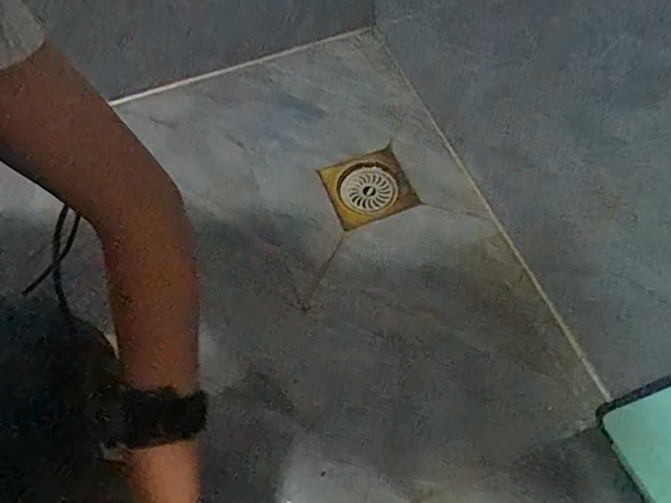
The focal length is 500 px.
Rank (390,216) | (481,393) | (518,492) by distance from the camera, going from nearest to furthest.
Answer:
(518,492) < (481,393) < (390,216)

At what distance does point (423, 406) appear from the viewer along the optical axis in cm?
49.1

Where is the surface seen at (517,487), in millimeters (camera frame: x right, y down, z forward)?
(163, 211, 447)

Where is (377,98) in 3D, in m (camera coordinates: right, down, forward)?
(0.060, -0.219, 0.721)

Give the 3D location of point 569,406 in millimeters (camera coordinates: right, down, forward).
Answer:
(221, 147, 469)

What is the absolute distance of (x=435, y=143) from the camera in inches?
25.37

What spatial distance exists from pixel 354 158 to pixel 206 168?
18.9 cm

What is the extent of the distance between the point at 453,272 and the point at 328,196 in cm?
18.3

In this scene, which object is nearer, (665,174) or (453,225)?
(665,174)

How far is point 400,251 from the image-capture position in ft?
1.89

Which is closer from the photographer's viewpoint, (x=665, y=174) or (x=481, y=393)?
(x=665, y=174)

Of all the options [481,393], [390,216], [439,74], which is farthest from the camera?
[390,216]

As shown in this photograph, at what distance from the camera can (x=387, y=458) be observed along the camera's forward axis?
1.533 ft

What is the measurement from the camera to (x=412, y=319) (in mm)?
537

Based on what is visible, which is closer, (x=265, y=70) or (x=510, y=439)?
(x=510, y=439)

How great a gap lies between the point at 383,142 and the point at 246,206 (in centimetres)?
19.7

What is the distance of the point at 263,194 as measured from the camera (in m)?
0.62

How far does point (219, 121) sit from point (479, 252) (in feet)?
1.26

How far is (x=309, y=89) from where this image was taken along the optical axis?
0.68 meters

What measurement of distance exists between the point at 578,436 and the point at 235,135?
0.52m

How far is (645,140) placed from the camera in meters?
0.34

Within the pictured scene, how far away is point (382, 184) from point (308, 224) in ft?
0.35

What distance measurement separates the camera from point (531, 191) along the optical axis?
0.55 m
